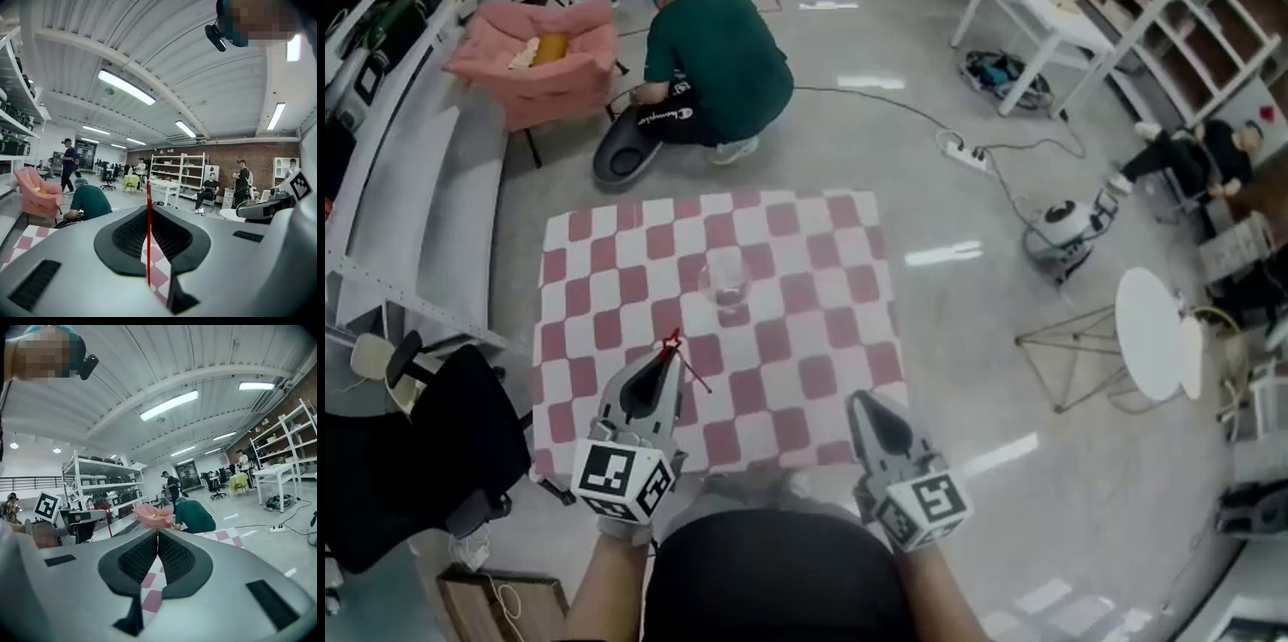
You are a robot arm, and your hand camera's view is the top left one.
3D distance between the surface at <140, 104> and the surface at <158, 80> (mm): 1088
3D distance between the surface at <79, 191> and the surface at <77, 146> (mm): 5347
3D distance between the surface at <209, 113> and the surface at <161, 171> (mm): 3491
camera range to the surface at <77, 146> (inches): 172.6
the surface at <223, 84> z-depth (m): 1.412
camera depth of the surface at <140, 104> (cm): 253.4
